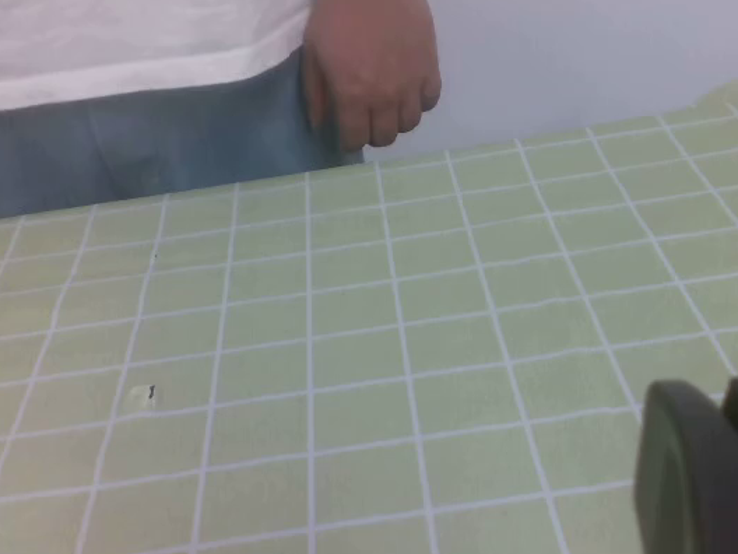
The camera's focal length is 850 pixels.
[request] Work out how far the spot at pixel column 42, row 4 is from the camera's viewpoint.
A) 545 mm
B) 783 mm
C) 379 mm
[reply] A
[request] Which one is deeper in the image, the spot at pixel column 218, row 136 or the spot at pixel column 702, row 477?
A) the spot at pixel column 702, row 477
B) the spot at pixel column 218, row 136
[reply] B
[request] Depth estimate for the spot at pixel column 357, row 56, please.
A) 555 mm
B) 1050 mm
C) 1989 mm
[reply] A
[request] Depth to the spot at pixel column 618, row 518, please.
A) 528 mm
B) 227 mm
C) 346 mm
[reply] C
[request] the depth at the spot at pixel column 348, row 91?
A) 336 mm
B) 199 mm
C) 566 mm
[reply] C
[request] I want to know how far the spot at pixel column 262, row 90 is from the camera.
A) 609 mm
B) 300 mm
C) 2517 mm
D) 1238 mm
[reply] A
